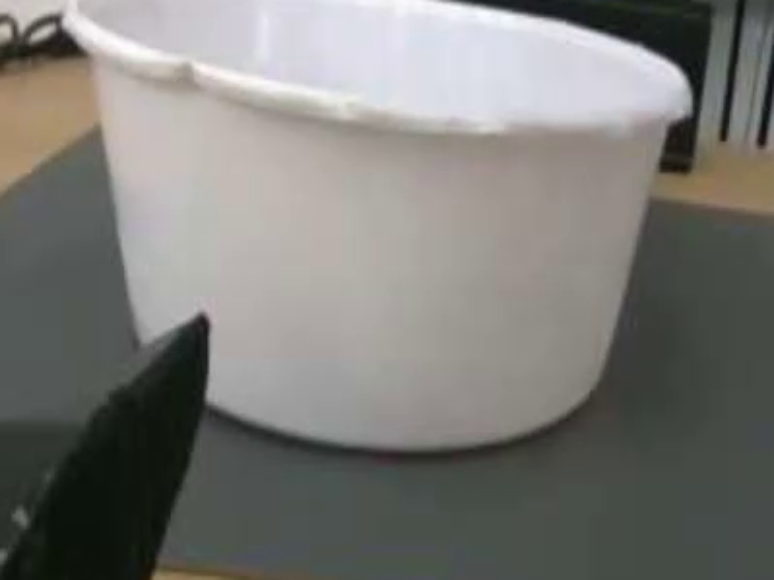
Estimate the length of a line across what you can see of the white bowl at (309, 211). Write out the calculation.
Actual size ≈ 17.1 cm
Edge pixels: (114, 184), (630, 256)
Size in the image = √((630 - 114)² + (256 - 184)²) = 521 px
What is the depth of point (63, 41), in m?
0.742
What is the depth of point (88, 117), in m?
0.611
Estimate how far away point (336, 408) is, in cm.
29.5
